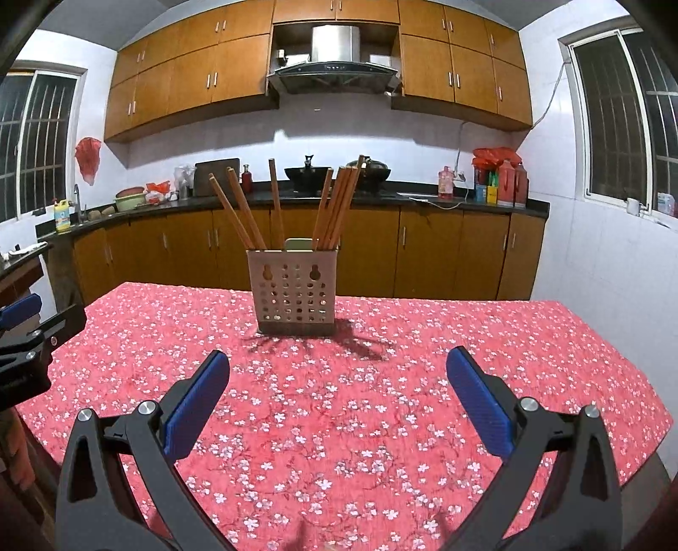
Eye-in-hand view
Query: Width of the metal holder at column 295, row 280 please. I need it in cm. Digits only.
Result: 12.7
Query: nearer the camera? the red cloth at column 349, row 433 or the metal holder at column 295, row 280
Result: red cloth
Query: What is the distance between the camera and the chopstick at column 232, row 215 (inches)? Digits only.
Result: 13.1
